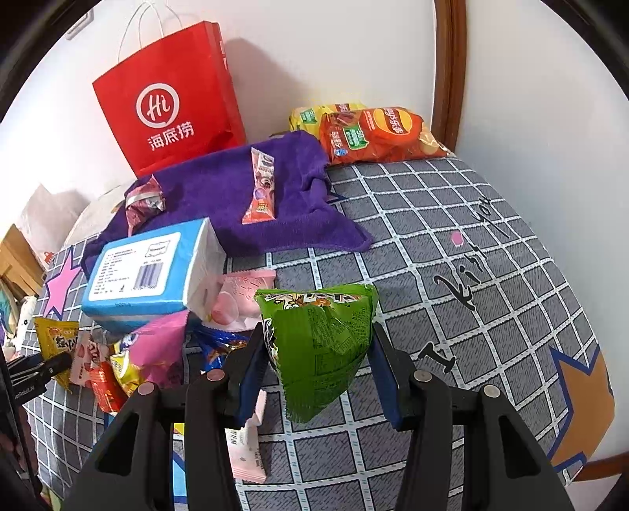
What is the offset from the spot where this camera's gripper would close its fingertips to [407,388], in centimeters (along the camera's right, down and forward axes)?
(2.8, 0.4, -5.9)

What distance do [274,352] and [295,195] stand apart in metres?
0.237

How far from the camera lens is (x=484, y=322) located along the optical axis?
0.559 ft

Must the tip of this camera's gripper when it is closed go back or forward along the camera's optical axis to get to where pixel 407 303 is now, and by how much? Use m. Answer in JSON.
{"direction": "forward", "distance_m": 0.064}

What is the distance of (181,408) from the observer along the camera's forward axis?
0.203ft

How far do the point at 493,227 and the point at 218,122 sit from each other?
0.434 metres

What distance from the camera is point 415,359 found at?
0.537ft

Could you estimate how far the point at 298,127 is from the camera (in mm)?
362

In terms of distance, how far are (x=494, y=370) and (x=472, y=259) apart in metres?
0.115

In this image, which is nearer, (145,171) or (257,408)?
(257,408)

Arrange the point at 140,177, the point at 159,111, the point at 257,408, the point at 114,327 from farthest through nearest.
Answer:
the point at 140,177 > the point at 159,111 > the point at 114,327 > the point at 257,408

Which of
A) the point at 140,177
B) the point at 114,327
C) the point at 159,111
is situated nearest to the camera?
the point at 114,327

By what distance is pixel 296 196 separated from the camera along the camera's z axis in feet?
0.949

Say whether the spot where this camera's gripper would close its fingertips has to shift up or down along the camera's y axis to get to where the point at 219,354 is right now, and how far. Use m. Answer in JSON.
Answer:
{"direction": "down", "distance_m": 0.027}

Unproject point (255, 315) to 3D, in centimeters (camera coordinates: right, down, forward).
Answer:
(-5.1, 3.8, 18.7)

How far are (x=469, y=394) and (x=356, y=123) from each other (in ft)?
1.191

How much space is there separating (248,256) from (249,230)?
3.3cm

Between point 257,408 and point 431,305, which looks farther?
point 431,305

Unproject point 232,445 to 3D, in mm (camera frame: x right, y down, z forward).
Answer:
(-57, 116, 120)

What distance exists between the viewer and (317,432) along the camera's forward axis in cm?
13.7

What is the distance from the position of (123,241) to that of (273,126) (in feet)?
1.309

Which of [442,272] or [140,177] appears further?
[140,177]

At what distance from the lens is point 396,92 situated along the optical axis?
0.433 meters

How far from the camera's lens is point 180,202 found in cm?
32.1

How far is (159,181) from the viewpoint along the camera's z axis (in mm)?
344

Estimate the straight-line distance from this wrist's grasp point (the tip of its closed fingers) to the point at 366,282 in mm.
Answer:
93

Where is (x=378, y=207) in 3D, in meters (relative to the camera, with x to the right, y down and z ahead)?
(0.068, -0.070, 0.268)
